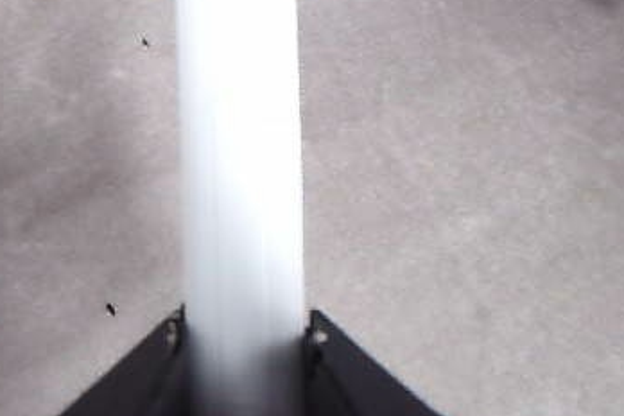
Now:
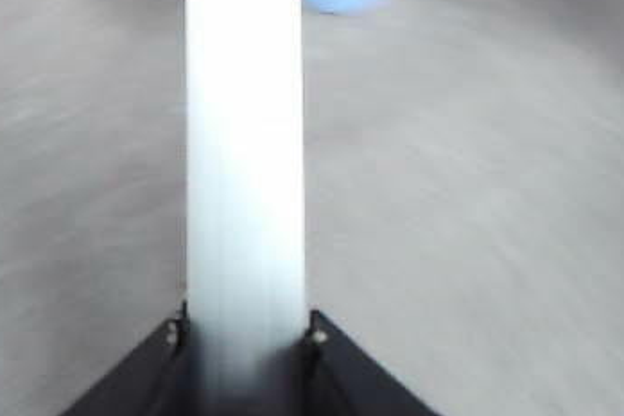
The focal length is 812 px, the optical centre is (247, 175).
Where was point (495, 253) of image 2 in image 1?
[468, 280]
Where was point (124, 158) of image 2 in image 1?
[50, 134]
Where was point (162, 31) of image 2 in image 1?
out of view
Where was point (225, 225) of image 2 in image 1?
moved
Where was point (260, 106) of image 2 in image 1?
moved
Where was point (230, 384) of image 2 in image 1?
moved
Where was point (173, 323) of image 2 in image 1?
on the gripper
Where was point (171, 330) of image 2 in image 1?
on the gripper
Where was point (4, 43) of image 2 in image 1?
out of view
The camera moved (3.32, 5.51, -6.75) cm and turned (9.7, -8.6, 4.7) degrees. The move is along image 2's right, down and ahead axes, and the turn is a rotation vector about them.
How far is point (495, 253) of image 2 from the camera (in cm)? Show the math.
Match in image 1: (468, 280)
Lens distortion: small
Without the rotation = (468, 280) rotated by (-9.7, 8.6, -4.7) degrees = (632, 409)
Shift in y = 409 - 253 = 156 px
Pixels from centre = 409 - 175 = 234 px
Depth = (focal length * move down - pixels from centre * move ahead) / shift = (812 * 5.51 - 234 * (-6.75)) / 156 = (4474.12 - (-1579.5)) / 156 = 6053.62 / 156 = 38.8 cm
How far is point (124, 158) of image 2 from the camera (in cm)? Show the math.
Match in image 1: (50, 134)
Lens distortion: small
Without the rotation = (50, 134) rotated by (-9.7, 8.6, -4.7) degrees = (178, 282)
Shift in y = 282 - 158 = 124 px
Pixels from centre = 282 - 175 = 107 px
Depth = (focal length * move down - pixels from centre * move ahead) / shift = (812 * 5.51 - 107 * (-6.75)) / 124 = (4474.12 - (-722.25)) / 124 = 5196.37 / 124 = 41.9 cm
